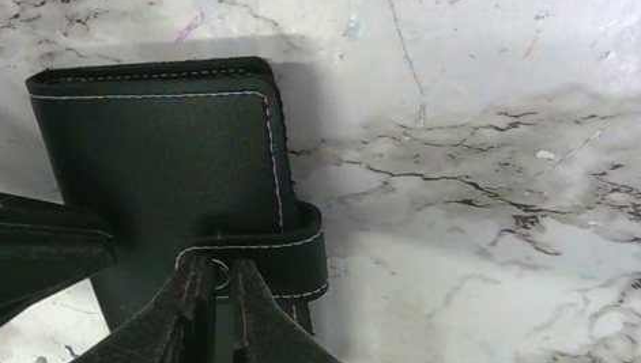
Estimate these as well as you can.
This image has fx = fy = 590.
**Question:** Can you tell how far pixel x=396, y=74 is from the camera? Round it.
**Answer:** About 6 in

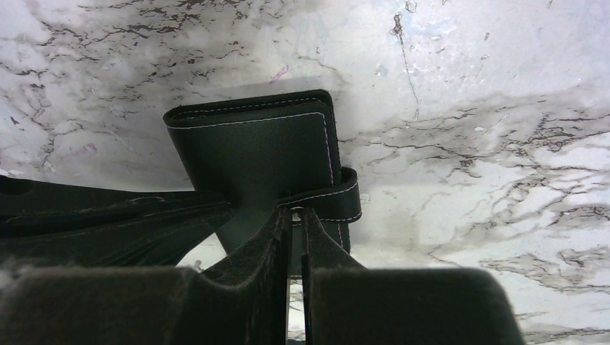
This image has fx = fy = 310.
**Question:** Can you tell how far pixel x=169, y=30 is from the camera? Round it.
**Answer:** About 5 in

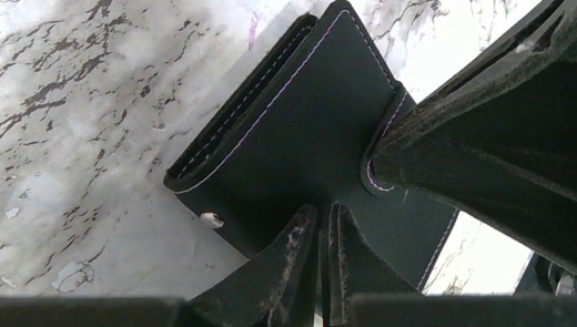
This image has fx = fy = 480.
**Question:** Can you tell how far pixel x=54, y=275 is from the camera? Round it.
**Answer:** About 5 in

